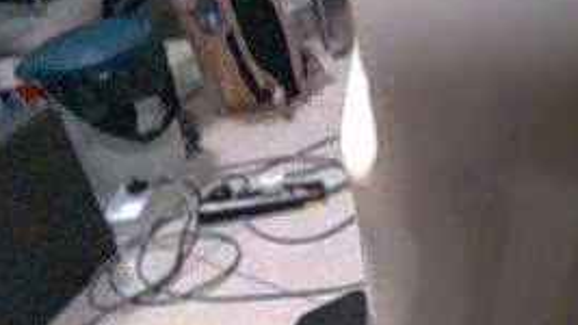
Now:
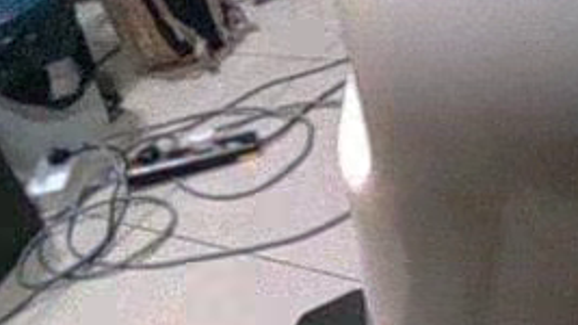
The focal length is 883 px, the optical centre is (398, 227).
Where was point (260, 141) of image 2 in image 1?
[326, 190]
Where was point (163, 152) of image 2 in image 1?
[234, 192]
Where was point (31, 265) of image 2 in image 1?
[101, 287]
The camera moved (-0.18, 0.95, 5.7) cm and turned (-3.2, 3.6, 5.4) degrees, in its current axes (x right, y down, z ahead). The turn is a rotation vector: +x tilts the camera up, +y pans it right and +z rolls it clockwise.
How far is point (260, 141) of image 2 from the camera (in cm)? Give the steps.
Match in image 1: (326, 190)
Lens distortion: small
Corrected for the turn = (326, 190) rotated by (3.2, -3.6, -5.4) degrees = (264, 150)
Shift in y = 150 - 141 = 9 px, too small to triangulate
Depth by eye ≈ 146.1 cm
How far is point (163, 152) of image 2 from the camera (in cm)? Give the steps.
Match in image 1: (234, 192)
Lens distortion: small
Corrected for the turn = (234, 192) rotated by (3.2, -3.6, -5.4) degrees = (170, 160)
Shift in y = 160 - 152 = 8 px, too small to triangulate
Depth by eye ≈ 145.3 cm
